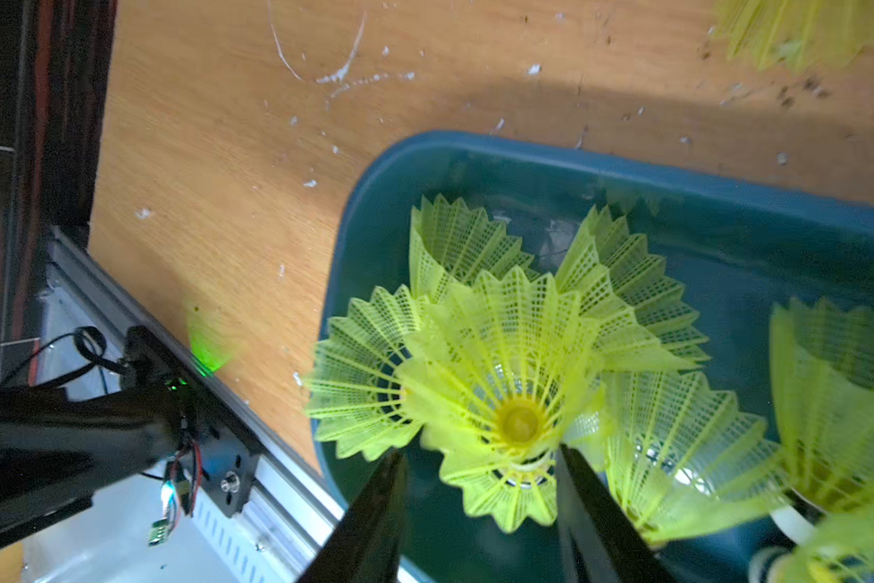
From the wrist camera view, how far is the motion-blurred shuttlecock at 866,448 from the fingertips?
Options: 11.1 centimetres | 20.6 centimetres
11.1 centimetres

